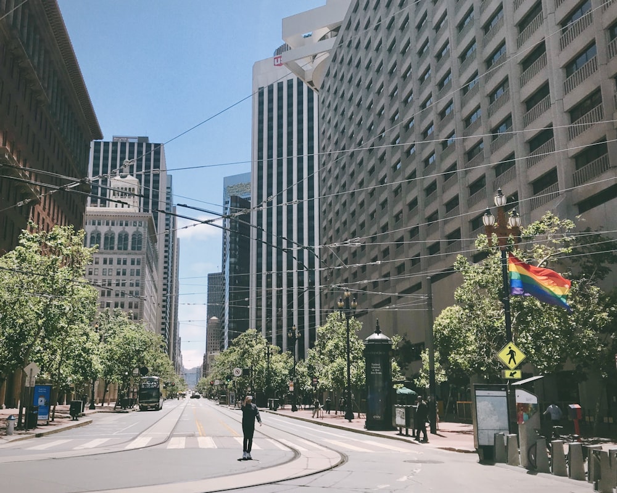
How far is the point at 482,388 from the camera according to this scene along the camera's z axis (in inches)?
737

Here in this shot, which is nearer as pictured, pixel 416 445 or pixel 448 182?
pixel 416 445

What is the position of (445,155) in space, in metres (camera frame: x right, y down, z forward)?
(12.46, -8.26, 54.53)

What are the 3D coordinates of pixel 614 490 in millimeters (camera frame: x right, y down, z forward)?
(6175, 4919, 12109)

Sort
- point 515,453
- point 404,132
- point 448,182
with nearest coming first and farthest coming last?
point 515,453 → point 448,182 → point 404,132

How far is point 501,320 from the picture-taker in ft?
99.3

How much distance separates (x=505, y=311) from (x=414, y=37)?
49.6m

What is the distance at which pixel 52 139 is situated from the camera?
71.6 metres

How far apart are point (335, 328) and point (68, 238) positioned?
1188 inches

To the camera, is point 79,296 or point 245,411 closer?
point 245,411

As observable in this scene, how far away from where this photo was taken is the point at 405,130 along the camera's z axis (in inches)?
2601

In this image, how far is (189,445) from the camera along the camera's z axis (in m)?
22.4

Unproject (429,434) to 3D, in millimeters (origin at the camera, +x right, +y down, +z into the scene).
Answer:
(6023, 9363, 29844)

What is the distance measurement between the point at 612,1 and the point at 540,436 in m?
25.9

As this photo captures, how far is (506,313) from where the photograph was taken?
21547mm

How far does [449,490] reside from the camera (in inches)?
473

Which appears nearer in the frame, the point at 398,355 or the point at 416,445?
the point at 416,445

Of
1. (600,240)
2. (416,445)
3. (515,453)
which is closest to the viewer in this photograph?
(515,453)

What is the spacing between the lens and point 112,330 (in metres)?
74.1

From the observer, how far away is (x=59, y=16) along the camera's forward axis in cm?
6700

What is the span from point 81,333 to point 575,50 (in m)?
38.0

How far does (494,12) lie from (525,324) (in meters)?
29.4

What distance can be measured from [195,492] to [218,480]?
1847mm
